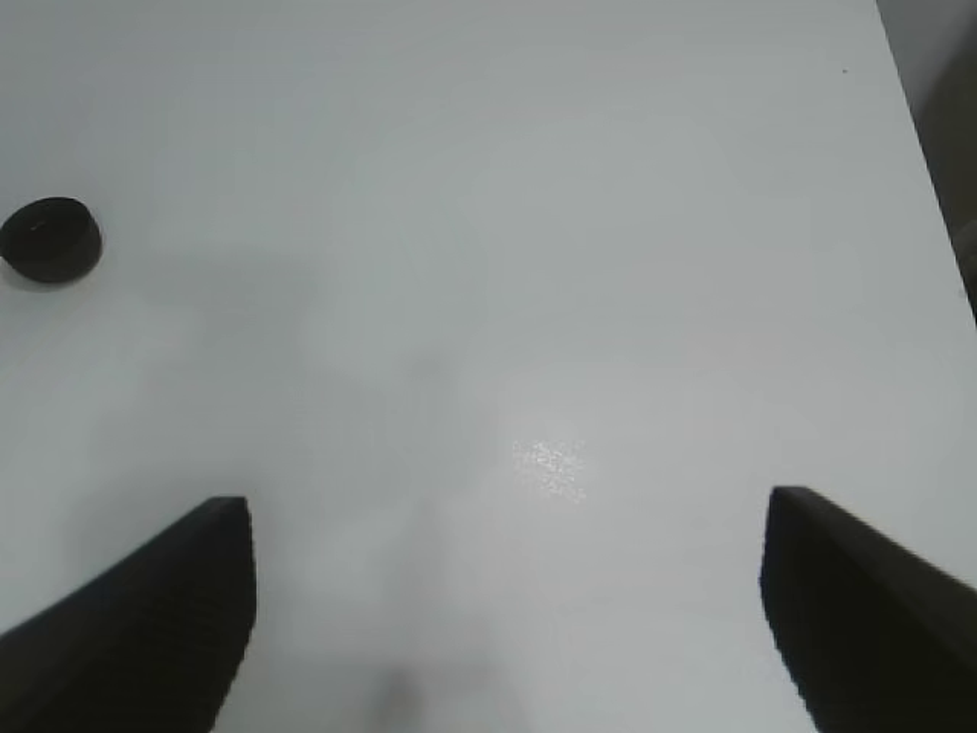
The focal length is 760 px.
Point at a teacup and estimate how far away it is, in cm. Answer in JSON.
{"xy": [54, 243], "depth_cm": 40.3}
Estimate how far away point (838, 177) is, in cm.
46.5
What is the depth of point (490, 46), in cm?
50.8
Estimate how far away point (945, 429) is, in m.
0.387
